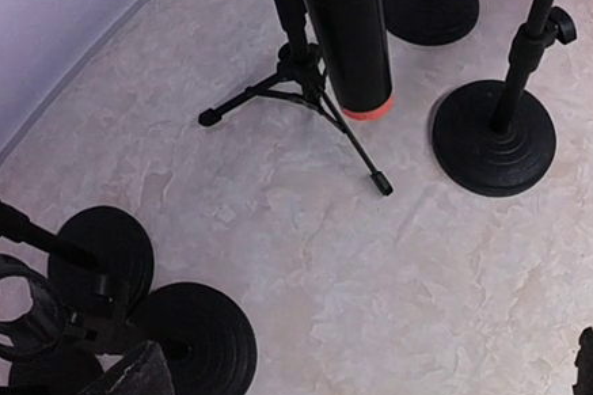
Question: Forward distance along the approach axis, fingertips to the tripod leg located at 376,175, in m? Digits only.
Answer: 0.279

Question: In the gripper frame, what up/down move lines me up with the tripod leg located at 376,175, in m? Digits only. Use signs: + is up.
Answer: -0.120

